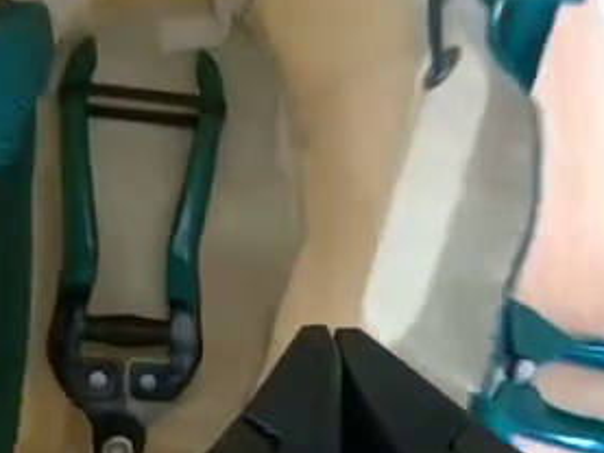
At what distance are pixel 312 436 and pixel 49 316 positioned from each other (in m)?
0.18

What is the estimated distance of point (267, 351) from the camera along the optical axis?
0.25 metres

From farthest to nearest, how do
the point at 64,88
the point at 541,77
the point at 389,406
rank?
the point at 541,77 → the point at 64,88 → the point at 389,406

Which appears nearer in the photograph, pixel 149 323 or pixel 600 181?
pixel 149 323

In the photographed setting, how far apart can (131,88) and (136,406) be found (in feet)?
0.36

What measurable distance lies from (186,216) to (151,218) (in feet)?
0.06

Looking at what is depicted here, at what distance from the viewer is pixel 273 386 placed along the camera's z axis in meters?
0.08

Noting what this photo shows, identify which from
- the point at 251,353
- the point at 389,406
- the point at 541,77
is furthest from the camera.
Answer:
the point at 541,77

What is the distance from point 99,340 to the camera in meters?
0.23

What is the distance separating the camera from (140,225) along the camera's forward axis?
0.804ft

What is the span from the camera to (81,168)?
22.9 cm

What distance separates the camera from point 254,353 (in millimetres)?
253

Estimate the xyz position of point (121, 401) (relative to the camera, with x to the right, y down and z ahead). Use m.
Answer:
(-0.061, 0.059, 0.232)

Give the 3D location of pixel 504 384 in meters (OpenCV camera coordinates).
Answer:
(0.077, 0.060, 0.271)

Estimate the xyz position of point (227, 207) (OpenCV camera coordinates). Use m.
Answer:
(-0.027, -0.007, 0.254)

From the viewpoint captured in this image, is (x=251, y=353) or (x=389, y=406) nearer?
(x=389, y=406)

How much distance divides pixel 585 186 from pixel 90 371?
0.21m

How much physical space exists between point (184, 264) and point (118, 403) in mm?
51

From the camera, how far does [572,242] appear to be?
299 millimetres

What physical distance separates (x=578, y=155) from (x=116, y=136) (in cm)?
19.0

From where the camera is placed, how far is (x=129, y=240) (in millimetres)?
244

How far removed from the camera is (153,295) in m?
0.24

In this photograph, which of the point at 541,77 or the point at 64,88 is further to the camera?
the point at 541,77
